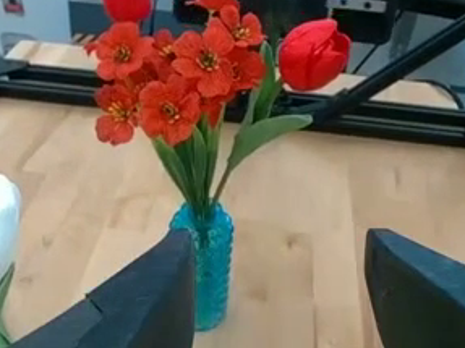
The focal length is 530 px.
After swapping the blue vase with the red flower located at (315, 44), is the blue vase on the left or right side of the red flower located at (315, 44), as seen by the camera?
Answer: Right.
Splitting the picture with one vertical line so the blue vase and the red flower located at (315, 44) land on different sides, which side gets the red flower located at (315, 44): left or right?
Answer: Right.
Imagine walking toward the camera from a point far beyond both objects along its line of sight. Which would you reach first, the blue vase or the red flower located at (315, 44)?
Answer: The blue vase.
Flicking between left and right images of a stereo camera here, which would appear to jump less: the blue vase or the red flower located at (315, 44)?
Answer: The blue vase.
